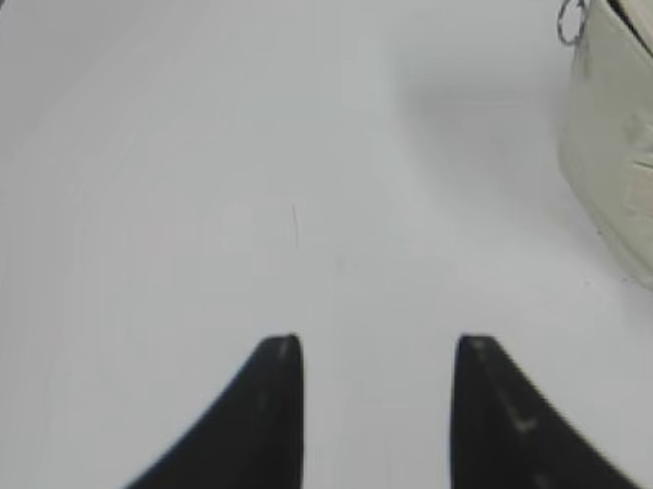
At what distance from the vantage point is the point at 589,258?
0.464 metres

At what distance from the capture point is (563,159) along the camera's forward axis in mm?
508

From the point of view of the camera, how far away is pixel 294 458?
0.110 m

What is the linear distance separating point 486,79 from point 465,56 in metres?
0.031

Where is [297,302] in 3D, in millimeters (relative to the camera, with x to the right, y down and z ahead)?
(-16, 32, 453)

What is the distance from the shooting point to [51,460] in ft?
1.313

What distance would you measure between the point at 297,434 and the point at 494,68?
51.7 centimetres

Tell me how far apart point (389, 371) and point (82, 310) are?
6.79 inches

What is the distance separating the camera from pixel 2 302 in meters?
0.464

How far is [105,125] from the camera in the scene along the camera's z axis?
56.2 centimetres

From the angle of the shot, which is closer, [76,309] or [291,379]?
[291,379]

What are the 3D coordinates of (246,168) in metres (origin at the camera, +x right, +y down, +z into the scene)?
(-0.052, -0.050, 0.527)

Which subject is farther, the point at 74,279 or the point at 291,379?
the point at 74,279

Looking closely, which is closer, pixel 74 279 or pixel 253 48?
pixel 74 279

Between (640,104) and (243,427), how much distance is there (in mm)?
349

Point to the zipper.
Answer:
(576, 18)

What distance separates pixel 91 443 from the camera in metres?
0.404

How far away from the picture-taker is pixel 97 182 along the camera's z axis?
0.524m
